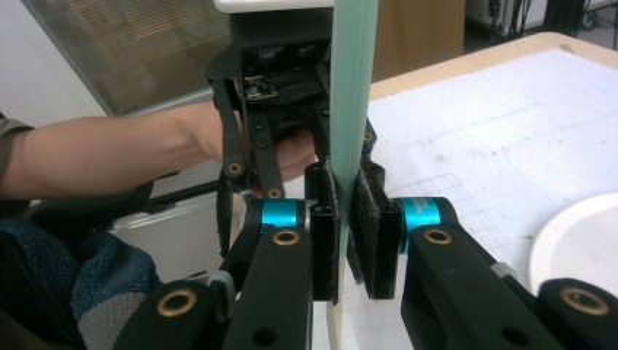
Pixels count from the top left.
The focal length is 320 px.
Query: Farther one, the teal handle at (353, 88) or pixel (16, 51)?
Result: pixel (16, 51)
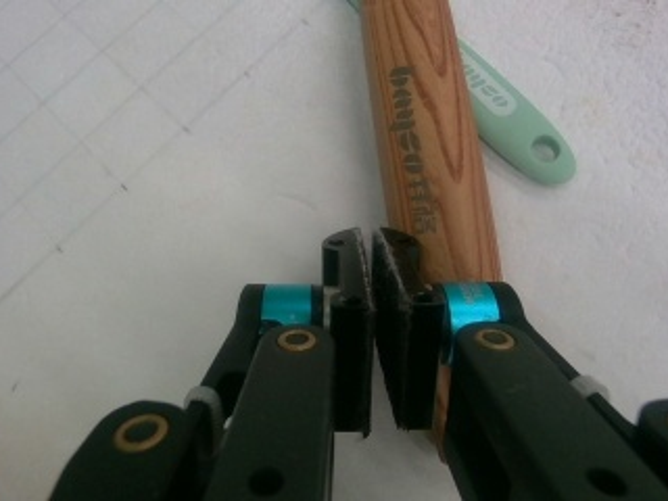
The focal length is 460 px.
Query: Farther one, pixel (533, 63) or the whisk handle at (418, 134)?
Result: pixel (533, 63)
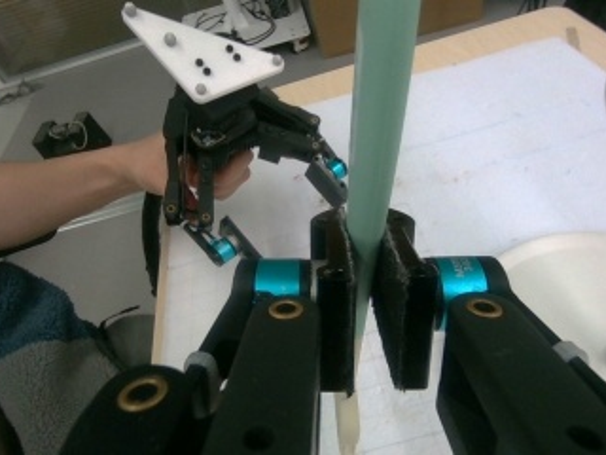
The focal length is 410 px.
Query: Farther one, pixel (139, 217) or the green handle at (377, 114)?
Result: pixel (139, 217)
